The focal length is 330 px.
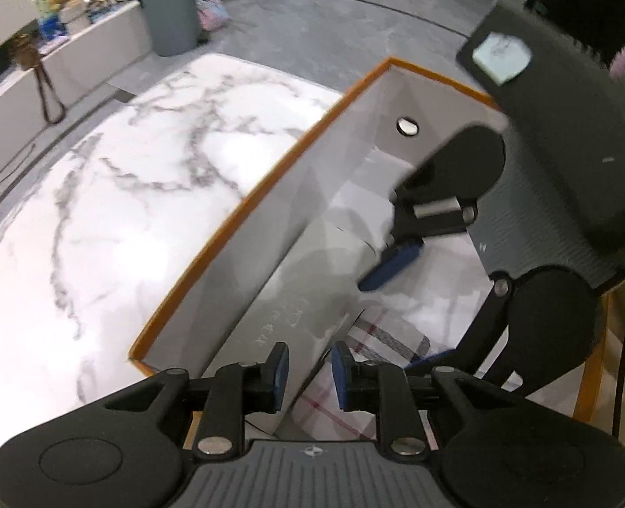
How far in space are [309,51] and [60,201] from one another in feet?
4.28

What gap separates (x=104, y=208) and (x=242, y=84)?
0.844 ft

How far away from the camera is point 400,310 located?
0.26 m

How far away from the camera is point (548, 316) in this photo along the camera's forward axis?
0.336 feet

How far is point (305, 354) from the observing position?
21.3 cm

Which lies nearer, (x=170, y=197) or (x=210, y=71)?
(x=170, y=197)

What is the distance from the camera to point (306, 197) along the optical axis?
0.24 meters

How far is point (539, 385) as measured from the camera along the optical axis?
100 mm

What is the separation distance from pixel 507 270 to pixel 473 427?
0.274 feet

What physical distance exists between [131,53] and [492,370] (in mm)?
1836

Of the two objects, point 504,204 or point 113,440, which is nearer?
point 113,440

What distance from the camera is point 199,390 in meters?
0.09

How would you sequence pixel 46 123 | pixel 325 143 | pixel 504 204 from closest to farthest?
pixel 504 204 < pixel 325 143 < pixel 46 123

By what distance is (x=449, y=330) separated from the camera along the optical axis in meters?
0.25

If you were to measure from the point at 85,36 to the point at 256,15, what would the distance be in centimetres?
98.9

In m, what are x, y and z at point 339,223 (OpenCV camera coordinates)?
(0.024, -0.028, 0.298)

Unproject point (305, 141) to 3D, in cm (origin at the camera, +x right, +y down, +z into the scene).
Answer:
(-0.4, -6.8, 19.2)

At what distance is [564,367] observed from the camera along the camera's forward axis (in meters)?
0.09

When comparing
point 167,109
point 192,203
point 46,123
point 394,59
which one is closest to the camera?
point 394,59

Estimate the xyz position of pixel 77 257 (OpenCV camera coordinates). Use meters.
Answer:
(-0.245, 0.001, 0.281)

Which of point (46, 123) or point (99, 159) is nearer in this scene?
point (99, 159)

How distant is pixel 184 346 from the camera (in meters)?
0.16

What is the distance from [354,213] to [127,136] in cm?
31.8
